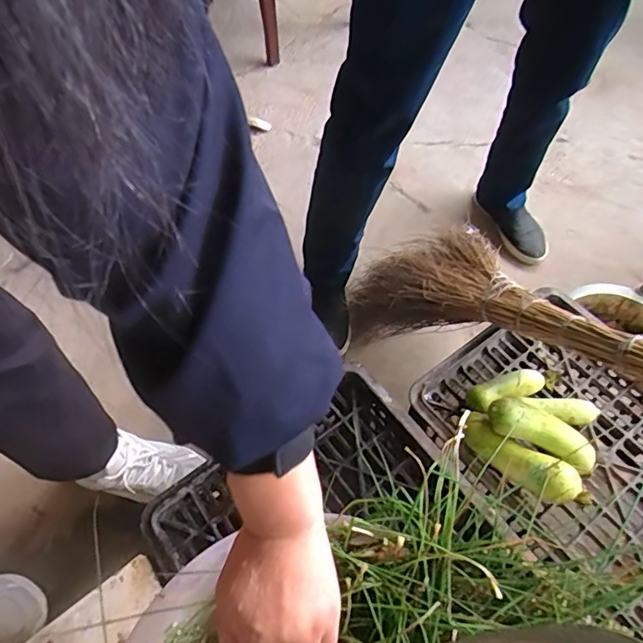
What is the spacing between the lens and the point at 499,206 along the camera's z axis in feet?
3.374

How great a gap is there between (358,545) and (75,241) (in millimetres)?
365

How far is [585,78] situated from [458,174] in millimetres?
485

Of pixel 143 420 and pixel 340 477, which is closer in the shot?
pixel 340 477

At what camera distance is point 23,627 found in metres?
0.718

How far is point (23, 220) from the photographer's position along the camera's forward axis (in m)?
0.248

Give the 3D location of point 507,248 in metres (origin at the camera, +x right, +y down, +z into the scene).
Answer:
(0.391, -0.153, 1.055)

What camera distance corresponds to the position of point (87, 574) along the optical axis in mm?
810

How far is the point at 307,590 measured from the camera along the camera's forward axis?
35.8cm

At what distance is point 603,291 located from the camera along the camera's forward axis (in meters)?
0.926

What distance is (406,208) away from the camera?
44.46 inches

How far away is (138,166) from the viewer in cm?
22.5

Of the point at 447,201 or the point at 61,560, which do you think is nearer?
the point at 61,560

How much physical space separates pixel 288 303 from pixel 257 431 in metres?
0.081

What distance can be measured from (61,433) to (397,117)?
59.3 centimetres

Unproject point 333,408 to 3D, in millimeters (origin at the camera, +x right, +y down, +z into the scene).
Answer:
(16, 115, 663)

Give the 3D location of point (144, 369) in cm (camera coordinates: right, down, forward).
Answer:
(-9.4, 2.6, 26.8)

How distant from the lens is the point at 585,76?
67.2cm

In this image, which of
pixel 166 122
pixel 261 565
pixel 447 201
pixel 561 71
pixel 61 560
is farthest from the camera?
pixel 447 201

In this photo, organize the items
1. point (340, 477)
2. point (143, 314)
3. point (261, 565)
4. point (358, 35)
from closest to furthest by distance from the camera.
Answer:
point (143, 314), point (261, 565), point (358, 35), point (340, 477)

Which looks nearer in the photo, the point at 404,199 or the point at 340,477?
the point at 340,477

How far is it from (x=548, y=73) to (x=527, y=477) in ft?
1.799

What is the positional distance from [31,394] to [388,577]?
1.439ft
